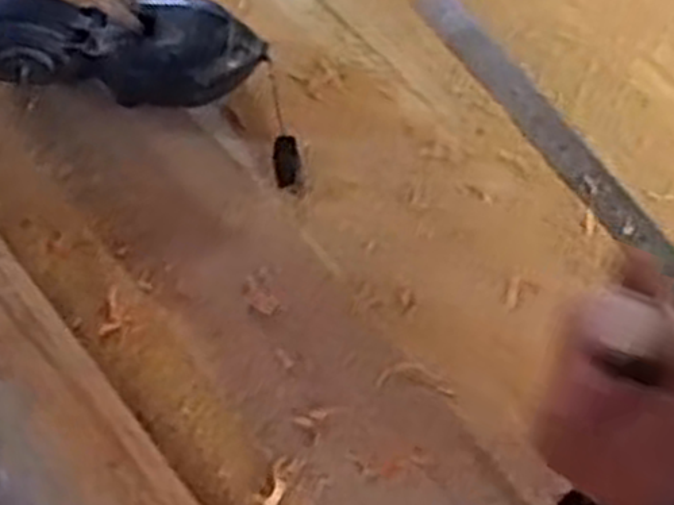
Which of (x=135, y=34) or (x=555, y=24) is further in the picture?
(x=555, y=24)

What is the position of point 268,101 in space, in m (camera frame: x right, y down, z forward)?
(-0.046, -0.101, 0.720)

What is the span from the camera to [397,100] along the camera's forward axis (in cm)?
72.9

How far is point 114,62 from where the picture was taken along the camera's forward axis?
2.222 ft

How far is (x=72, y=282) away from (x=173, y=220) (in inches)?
2.96

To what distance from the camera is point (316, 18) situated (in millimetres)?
751

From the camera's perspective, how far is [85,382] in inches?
22.38

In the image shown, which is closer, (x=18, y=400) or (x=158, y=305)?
(x=18, y=400)

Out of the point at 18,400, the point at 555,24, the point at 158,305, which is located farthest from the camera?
the point at 555,24

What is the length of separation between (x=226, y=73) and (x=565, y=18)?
24.6 centimetres

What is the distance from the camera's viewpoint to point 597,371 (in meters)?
0.47

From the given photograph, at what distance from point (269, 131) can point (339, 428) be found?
0.20 meters

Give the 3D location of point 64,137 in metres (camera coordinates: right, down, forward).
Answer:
(-0.182, -0.077, 0.712)

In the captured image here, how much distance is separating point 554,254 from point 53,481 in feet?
1.18

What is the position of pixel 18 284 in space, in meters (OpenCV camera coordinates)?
(-0.178, 0.018, 0.598)

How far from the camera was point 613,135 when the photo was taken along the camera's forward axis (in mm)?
725

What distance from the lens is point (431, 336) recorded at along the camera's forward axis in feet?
2.19

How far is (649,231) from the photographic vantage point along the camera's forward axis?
2.304 ft

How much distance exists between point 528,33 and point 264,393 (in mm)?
314

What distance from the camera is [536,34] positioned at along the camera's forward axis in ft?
2.48

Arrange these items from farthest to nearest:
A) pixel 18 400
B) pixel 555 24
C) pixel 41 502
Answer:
1. pixel 555 24
2. pixel 18 400
3. pixel 41 502

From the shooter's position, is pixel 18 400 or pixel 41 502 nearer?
pixel 41 502

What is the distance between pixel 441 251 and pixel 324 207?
0.259 feet
